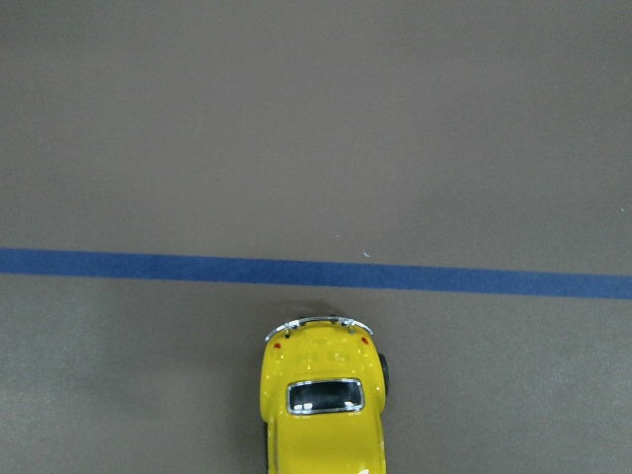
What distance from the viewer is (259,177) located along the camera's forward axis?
0.680 feet

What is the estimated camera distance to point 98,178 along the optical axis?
20.4 cm

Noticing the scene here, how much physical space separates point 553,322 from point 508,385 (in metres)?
0.04

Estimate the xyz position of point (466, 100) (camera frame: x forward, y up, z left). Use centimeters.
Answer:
(21.5, 6.4, -7.1)

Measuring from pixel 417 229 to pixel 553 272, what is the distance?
66 millimetres

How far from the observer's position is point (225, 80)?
0.21 m

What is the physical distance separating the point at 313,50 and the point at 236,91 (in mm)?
41

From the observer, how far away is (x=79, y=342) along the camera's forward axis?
198 mm

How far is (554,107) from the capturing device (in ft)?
0.71

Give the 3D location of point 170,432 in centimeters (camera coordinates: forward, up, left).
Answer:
(19.8, -8.6, 6.3)

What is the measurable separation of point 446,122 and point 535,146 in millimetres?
44

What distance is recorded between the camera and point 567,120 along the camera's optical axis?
0.22 m

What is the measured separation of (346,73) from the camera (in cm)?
21.3

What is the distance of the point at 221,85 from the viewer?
0.21 meters

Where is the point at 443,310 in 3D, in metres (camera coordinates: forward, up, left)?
(0.206, -0.034, -0.058)

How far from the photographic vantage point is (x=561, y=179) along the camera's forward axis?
214mm

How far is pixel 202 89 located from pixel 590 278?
7.82 inches

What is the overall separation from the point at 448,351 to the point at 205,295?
11.1 cm
